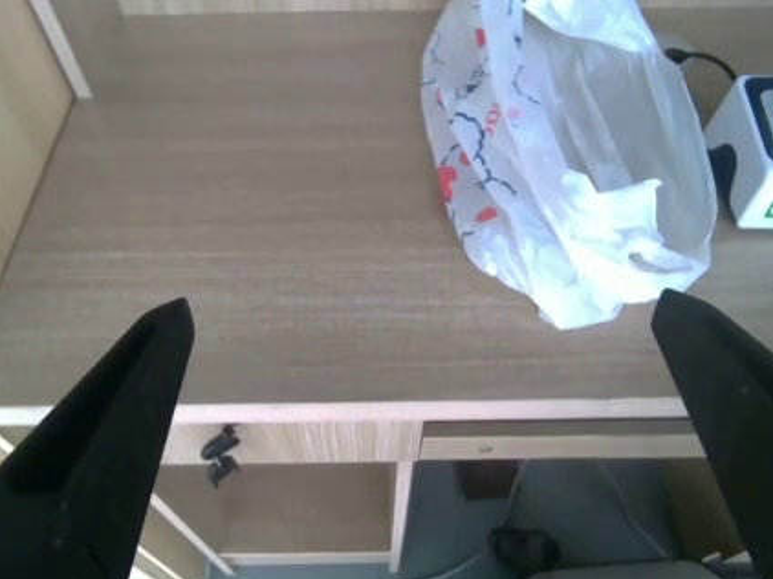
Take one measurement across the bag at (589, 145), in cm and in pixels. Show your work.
Real size ≈ 21.6 cm
Opposite edges: (440, 183), (696, 119)
Size in pixels = √((696 − 440)² + (183 − 119)²) = 264 px
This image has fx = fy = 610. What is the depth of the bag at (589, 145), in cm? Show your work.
Depth = focal length × real size / size in pixels = 610 × 21.6 / 264 = 49.9 cm
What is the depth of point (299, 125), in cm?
55.8
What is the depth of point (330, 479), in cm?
99.9
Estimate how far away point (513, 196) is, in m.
0.415
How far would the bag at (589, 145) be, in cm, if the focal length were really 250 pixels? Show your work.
Depth = focal length × real size / size in pixels = 250 × 21.6 / 264 = 20.5 cm
